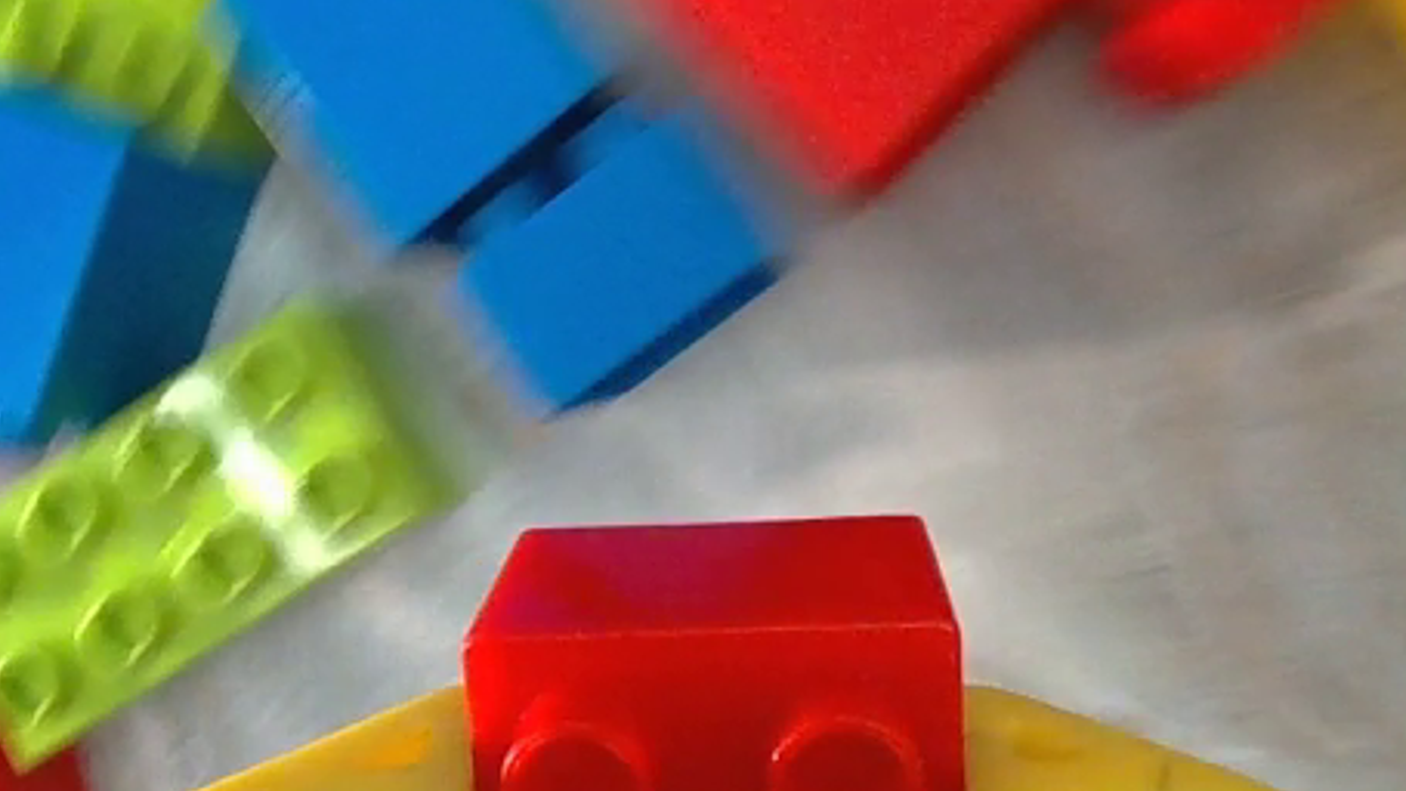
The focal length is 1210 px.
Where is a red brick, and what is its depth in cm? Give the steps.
Location: (712, 740)
Edge pixels: (474, 777), (965, 777)
Span in the image = 965 - 474 = 491 px
True span ≈ 3.1 cm
Distance = focal length × true span / span in the image = 1210 × 3.1 / 491 = 7.6 cm
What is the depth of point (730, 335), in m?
0.161
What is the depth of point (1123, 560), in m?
0.153
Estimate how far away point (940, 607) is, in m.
0.076
